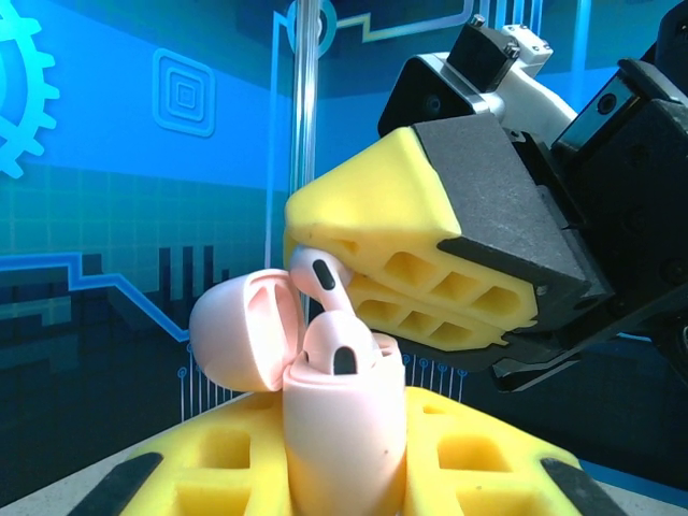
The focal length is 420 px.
Depth-wise, of the walls at pixel 129,140 and the case at pixel 344,430, the nearer is the case.
Measured from the camera, the spot at pixel 683,360 is 13.0 cm away.
The spot at pixel 294,248 appears at a camera distance of 10.3 cm.
In this photo, of the spot at pixel 555,79 and the spot at pixel 42,366, the more distant one is the spot at pixel 555,79.
